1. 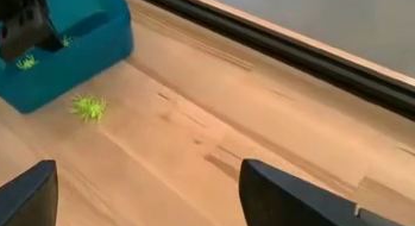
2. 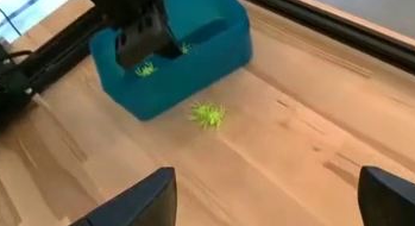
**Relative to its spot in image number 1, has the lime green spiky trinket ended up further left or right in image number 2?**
Right.

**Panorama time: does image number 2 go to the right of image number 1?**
No.

